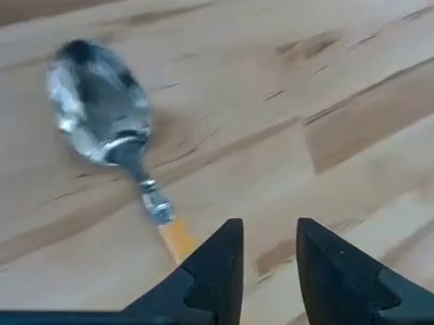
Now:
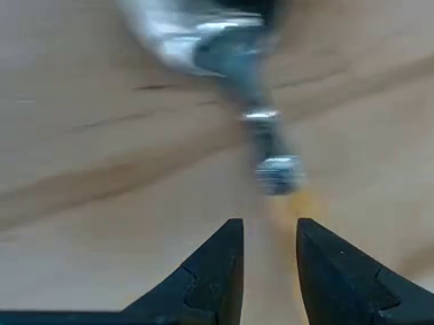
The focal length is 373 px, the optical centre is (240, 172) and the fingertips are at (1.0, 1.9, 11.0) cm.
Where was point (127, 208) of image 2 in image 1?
[74, 245]
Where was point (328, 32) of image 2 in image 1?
[180, 134]
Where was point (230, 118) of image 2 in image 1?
[129, 186]
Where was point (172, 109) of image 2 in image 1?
[95, 185]
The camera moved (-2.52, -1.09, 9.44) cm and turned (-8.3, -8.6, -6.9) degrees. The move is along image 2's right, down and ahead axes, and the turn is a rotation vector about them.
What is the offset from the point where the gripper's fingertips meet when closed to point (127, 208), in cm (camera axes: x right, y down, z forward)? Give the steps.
Same point in image 1: (74, 245)
Lens distortion: small
With the camera's turn undone = (74, 245) rotated by (8.3, 8.6, 6.9) degrees = (135, 172)
Disparity in y = 172 - 208 = -36 px
Pixels from centre = 172 - 172 = 0 px
Depth = (focal length * move down - pixels from centre * move ahead) / disparity = (373 * (-1.09) - 0 * 9.44) / (-36) = (-406.57 - 0) / (-36) = -406.57 / (-36) = 11.3 cm
Right of the camera = (x - centre x) * depth / focal length = (127 - 240) * 11.3 / 373 = -3.4 cm
Down from the camera = (y - centre y) * depth / focal length = (208 - 172) * 11.3 / 373 = 1.1 cm
Offset = (right, down, depth) - fingertips = (-3.4, 1.1, 11.3) - (1.0, 1.9, 11.0) = (-4.4, -0.8, 0.3) cm
Between the fingers? maybe
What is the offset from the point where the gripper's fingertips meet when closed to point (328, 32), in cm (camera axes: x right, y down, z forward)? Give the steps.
Same point in image 1: (180, 134)
Lens distortion: small
With the camera's turn undone = (180, 134) rotated by (8.3, 8.6, 6.9) degrees = (244, 75)
Disparity in x = 244 - 328 = -84 px
Pixels from centre = 244 - 240 = 4 px
Depth = (focal length * move right - pixels from centre * move ahead) / disparity = (373 * (-2.52) - 4 * 9.44) / (-84) = (-939.96 - 37.76) / (-84) = -977.72 / (-84) = 11.6 cm
Right of the camera = (x - centre x) * depth / focal length = (328 - 240) * 11.6 / 373 = 2.7 cm
Down from the camera = (y - centre y) * depth / focal length = (32 - 172) * 11.6 / 373 = -4.4 cm
Offset = (right, down, depth) - fingertips = (2.7, -4.4, 11.6) - (1.0, 1.9, 11.0) = (1.7, -6.3, 0.6) cm
Between the fingers? no
